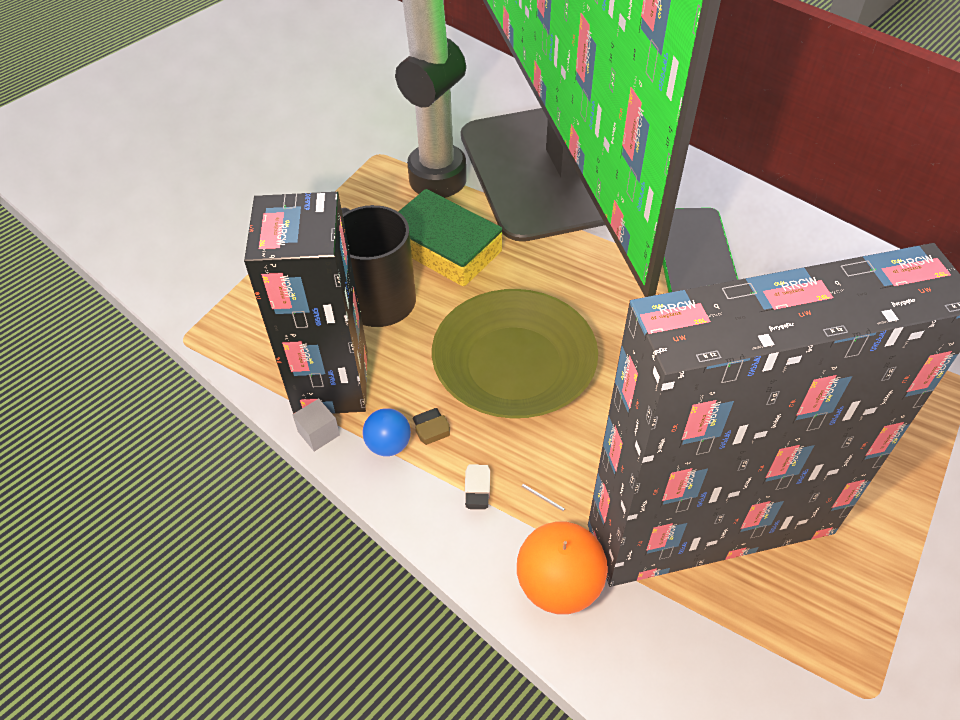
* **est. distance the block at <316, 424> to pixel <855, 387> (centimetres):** 44.4
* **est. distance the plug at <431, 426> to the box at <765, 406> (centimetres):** 33.8
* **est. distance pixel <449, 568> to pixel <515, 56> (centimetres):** 63.4
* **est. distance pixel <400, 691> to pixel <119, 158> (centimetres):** 82.3
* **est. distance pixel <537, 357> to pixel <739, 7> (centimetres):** 53.4
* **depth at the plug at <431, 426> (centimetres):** 77.4
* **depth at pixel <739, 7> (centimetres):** 102.8
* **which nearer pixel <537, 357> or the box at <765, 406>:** box at <765, 406>
